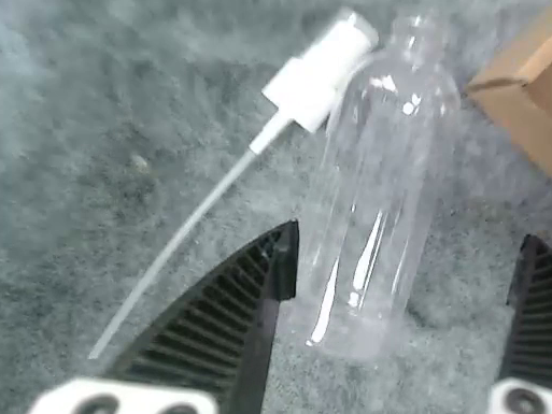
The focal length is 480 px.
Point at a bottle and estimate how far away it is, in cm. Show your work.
Position in the image: (368, 210)
Endpoints: (324, 351), (431, 13)
Size in the image = √((431 - 324)² + (351 - 13)²) = 355 px
Real size ≈ 13.7 cm
Distance from the camera = focal length × real size / size in the image = 480 × 13.7 / 355 = 18.5 cm
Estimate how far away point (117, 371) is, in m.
0.08
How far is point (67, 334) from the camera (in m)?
0.19
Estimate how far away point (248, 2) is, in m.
0.18
